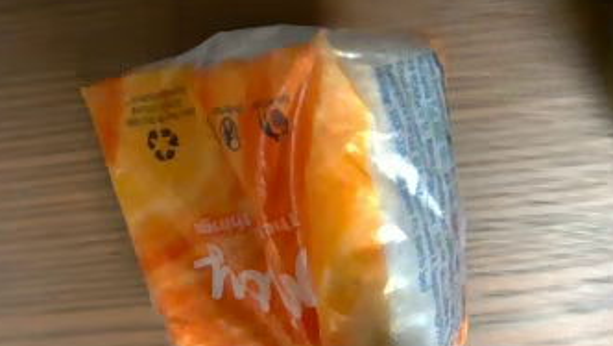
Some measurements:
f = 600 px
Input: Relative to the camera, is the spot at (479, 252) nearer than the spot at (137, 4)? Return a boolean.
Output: false
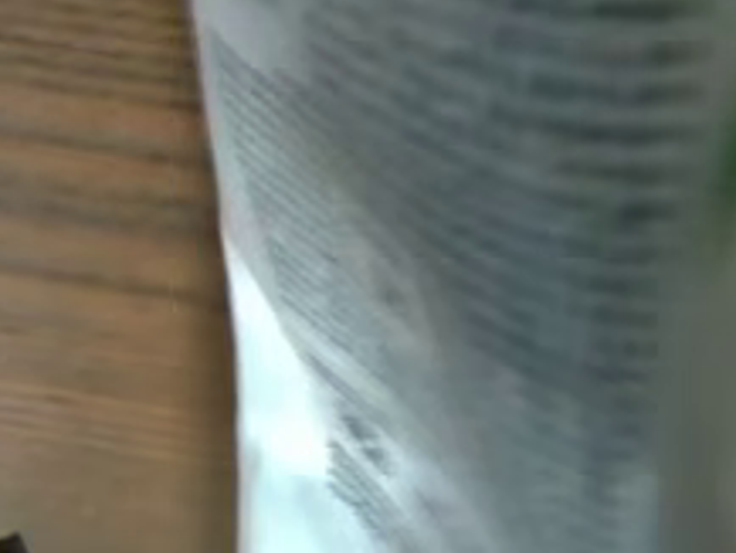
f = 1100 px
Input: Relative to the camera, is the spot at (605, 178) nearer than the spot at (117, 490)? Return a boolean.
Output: true
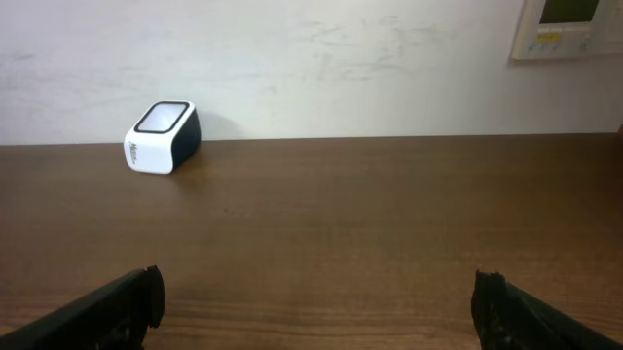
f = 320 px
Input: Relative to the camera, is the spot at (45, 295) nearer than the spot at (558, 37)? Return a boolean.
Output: true
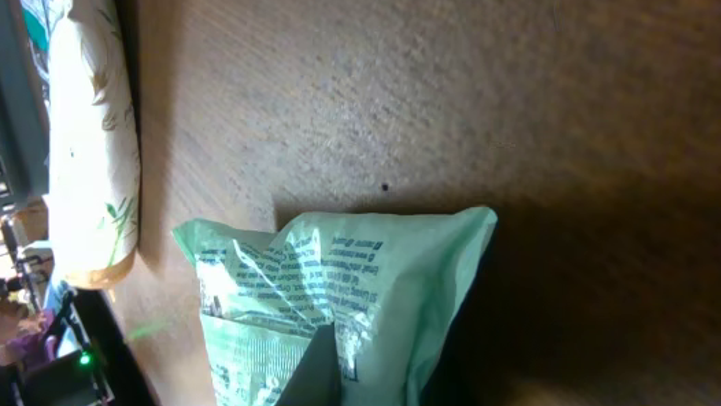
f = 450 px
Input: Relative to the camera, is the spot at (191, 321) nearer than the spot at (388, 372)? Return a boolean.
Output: false
